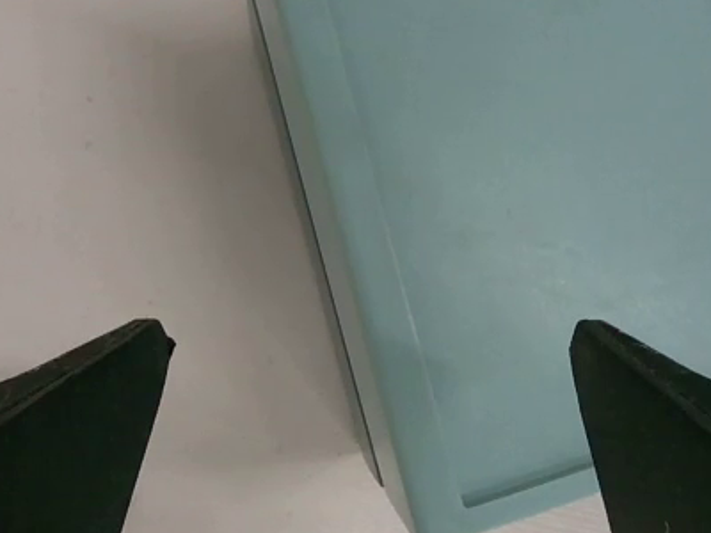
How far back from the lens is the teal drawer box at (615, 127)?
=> Estimated at 0.219 meters.
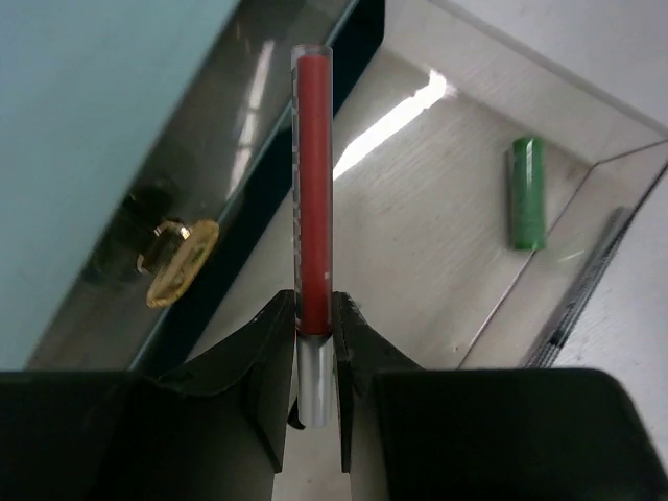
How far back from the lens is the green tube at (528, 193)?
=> Estimated at 0.245 meters.
